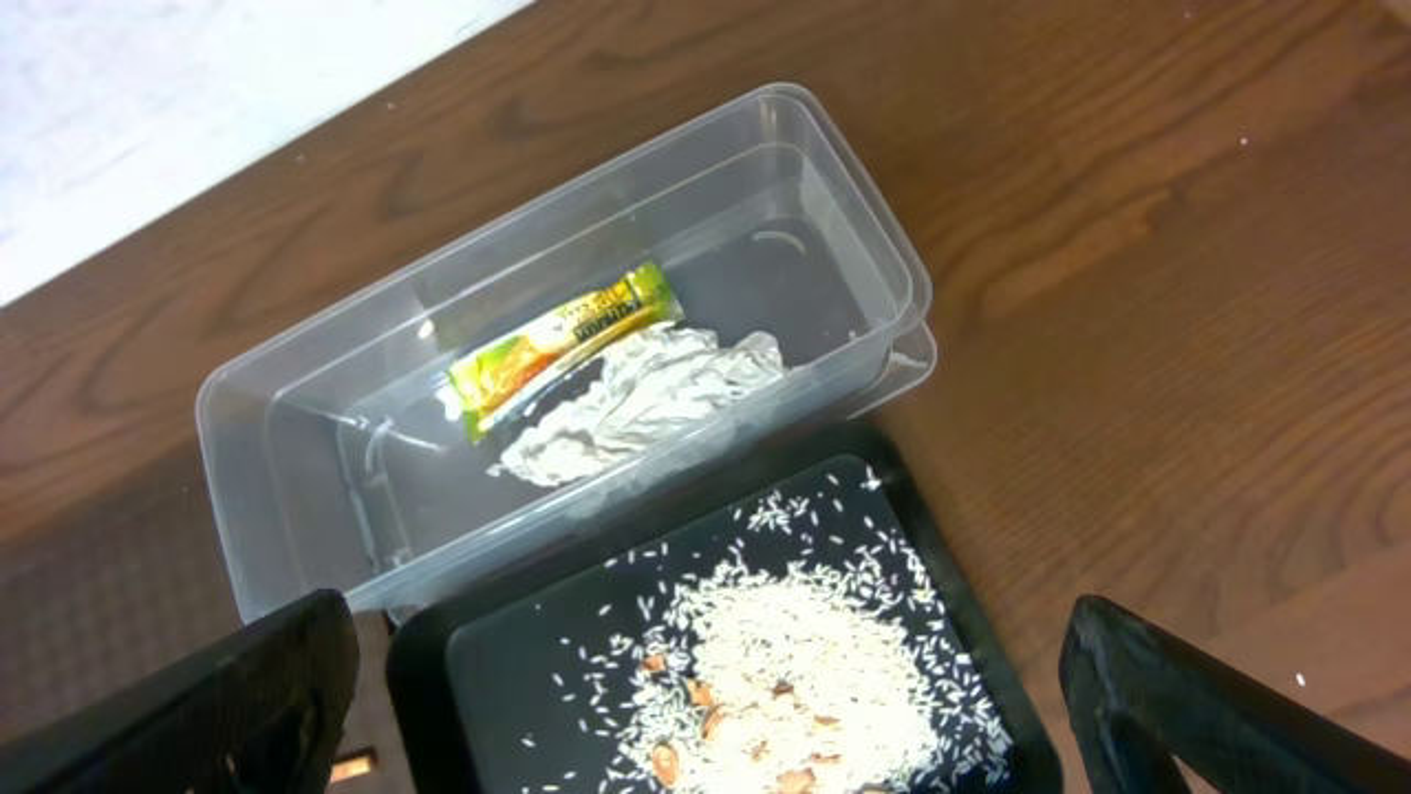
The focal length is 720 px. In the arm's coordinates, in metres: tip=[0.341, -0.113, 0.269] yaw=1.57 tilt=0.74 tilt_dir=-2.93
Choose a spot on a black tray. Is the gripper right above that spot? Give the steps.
Black tray: pixel (477, 658)
Spot straight below the gripper: (803, 624)
Error right in the image: about -0.171 m
Error up in the image: about -0.019 m
Image right, in the arm's axes = (cos(yaw), sin(yaw)) = (cos(1.57), sin(1.57)) = (0.001, 1.000)
Image up, in the arm's axes = (-sin(yaw), cos(yaw)) = (-1.000, 0.001)
Move = error right * image right + error up * image up = -0.171 * (0.001, 1.000) + (-0.019) * (-1.000, 0.001) = (0.019, -0.171) m
Goal = tip + move = (0.341, -0.113) + (0.019, -0.171) = (0.360, -0.284) m
Distance to move = sqrt(0.019^2 + (-0.171)^2) = 0.172 m
Lined up (within 0.02 m)? 0.172 >= 0.02, so no
